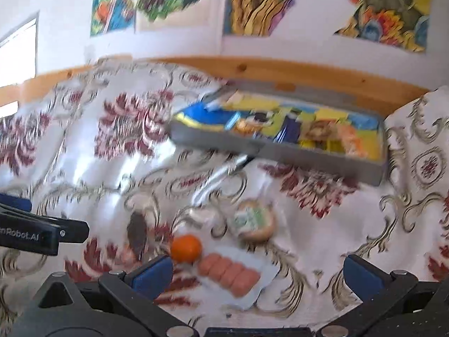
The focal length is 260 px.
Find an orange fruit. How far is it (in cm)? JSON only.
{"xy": [185, 248], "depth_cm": 27.7}
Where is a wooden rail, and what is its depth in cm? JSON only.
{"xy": [290, 71], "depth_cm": 56.1}
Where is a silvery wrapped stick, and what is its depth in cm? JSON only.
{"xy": [219, 174], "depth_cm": 36.6}
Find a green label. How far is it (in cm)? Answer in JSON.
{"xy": [253, 221], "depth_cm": 30.2}
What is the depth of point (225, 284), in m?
0.252
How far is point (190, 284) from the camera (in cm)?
25.4
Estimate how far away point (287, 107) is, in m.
0.566
